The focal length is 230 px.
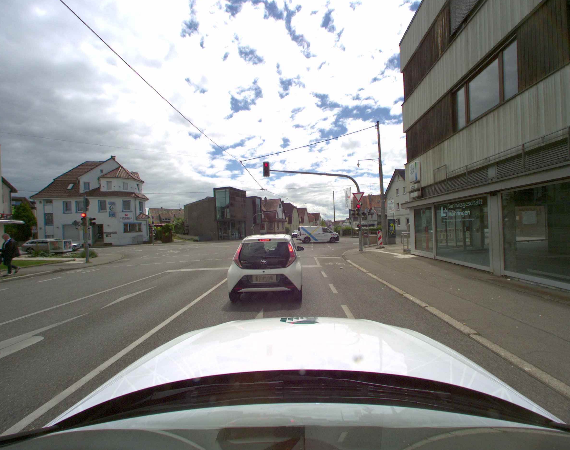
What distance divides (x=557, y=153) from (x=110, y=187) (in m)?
45.6

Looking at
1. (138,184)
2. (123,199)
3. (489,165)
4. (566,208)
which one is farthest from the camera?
(138,184)

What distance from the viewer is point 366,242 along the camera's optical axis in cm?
1993

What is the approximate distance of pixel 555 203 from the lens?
847cm

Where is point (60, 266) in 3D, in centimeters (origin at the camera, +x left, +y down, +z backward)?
(1234, 228, -1340)

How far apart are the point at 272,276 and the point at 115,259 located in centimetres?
1762

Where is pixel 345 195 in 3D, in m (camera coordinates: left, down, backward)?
(-14.37, -6.90, -54.26)

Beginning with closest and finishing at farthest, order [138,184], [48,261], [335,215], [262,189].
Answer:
1. [48,261]
2. [262,189]
3. [138,184]
4. [335,215]

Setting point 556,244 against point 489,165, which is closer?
point 489,165

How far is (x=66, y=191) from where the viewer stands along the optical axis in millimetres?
36117

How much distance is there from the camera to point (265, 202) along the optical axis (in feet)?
219

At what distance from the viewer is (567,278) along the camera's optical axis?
4717 millimetres

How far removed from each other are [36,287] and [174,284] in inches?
204

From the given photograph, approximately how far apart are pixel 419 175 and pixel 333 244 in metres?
15.5

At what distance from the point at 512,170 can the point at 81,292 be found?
1214cm

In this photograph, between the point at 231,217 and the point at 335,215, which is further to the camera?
the point at 335,215

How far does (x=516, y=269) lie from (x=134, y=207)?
43356mm

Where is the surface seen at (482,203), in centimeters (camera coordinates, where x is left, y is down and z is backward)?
(-593, -64, -669)

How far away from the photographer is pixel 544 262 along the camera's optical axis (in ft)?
21.9

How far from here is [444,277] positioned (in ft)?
20.8

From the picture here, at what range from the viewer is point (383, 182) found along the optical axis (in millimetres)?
22751

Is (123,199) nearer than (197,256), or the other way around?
(197,256)

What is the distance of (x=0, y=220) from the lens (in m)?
15.7
